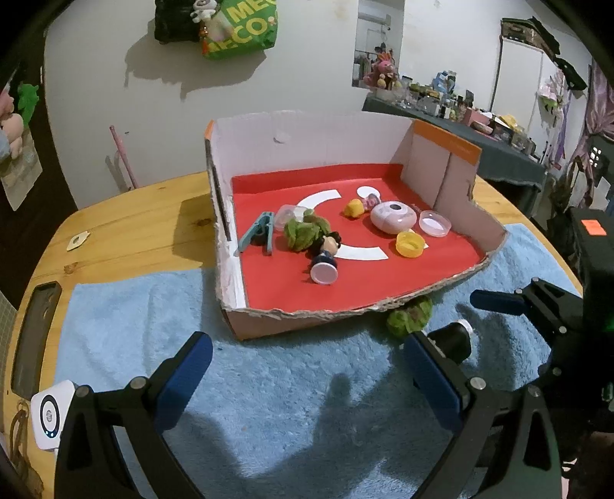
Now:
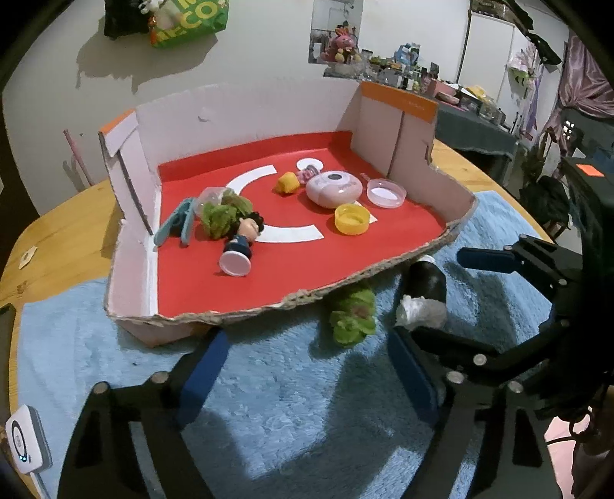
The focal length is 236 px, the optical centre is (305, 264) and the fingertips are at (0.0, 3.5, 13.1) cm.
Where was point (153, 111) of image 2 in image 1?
[232, 126]
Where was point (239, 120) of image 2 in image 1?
[310, 146]
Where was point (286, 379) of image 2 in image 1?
[360, 366]
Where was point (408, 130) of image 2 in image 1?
[454, 169]
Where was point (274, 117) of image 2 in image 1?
[340, 147]
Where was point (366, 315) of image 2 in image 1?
[416, 320]
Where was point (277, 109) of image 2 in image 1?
[343, 139]
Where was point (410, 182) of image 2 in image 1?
[453, 214]
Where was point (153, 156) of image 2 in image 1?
[228, 168]
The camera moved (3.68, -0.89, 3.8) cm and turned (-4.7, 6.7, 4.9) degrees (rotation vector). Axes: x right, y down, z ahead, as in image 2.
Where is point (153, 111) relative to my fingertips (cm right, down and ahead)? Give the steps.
In image 1: (232, 126)
Lens distortion: too large to triangulate
Depth ≈ 17.2 cm
Right of the camera ≈ -16.3 cm
Down from the camera ≈ -16.5 cm
Offset = (right, down, depth) − fingertips = (-16.3, -16.5, 17.2) − (0.0, 3.5, 13.1) = (-16.3, -20.0, 4.1) cm
Would the fingertips close on that exact spot? no
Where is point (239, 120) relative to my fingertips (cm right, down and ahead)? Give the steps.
In image 1: (310, 146)
Lens distortion: too large to triangulate
Depth ≈ 23.0 cm
Right of the camera ≈ -7.7 cm
Down from the camera ≈ -16.9 cm
Offset = (right, down, depth) − fingertips = (-7.7, -16.9, 23.0) − (0.0, 3.5, 13.1) = (-7.7, -20.4, 9.9) cm
Would the fingertips close on that exact spot? no
